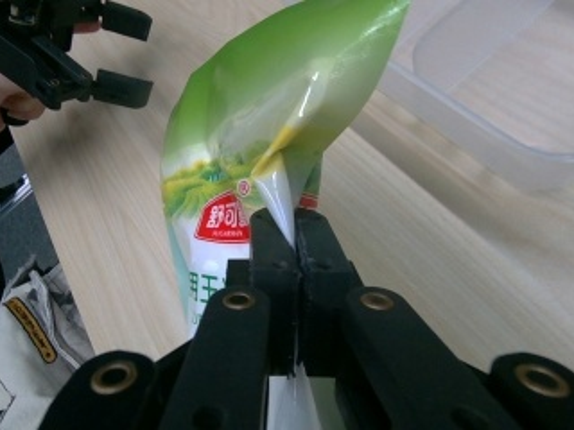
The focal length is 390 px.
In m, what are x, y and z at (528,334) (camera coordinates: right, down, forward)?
(0.113, 0.056, 0.193)

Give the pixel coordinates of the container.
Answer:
[501,135]

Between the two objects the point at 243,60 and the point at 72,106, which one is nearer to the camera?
the point at 243,60

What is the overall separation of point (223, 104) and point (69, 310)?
10.67 inches

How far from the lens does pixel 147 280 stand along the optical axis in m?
0.27

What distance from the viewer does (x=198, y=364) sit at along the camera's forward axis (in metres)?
0.06

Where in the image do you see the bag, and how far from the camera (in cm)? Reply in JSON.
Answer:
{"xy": [275, 99], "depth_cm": 9.9}

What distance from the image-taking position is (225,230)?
12.4cm

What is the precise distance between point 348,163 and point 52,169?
0.27m

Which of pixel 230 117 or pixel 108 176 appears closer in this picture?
pixel 230 117

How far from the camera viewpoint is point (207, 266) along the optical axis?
0.12 metres

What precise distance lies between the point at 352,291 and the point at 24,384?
0.29 metres

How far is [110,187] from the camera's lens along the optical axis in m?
0.31

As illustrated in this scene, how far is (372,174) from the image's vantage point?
0.25 m

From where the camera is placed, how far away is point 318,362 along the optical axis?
8.0 cm

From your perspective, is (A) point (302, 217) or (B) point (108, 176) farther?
(B) point (108, 176)

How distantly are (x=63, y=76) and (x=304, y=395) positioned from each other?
0.849ft

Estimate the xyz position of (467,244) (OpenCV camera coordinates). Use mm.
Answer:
(95, 16, 215)

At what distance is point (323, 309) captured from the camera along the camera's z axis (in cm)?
7.7
